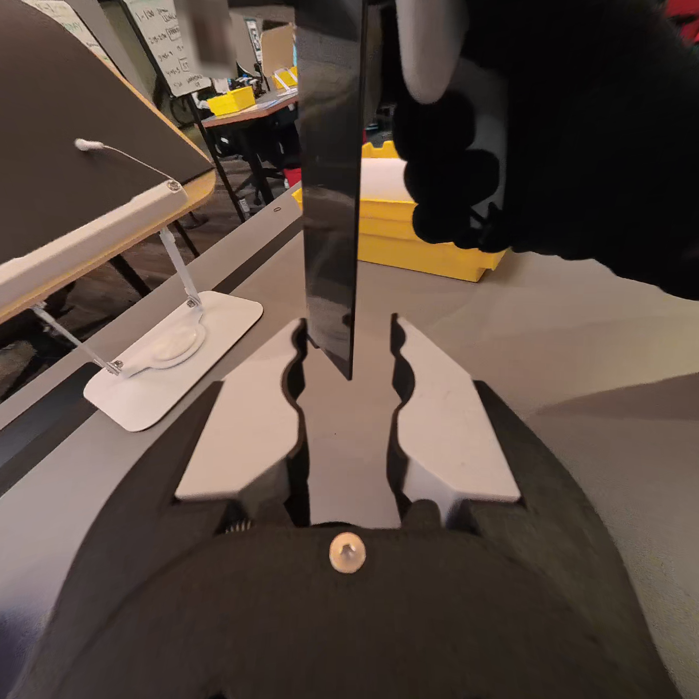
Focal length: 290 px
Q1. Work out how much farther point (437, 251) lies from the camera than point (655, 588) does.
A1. Around 7.8 in.

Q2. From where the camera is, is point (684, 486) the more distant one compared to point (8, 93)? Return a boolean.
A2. False

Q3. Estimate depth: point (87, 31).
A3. Around 42.5 in.

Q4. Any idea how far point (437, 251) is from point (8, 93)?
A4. Around 18.2 in.

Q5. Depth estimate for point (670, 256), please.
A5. Around 5.7 in.

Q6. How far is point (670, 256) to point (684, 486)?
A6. Around 6.1 in.

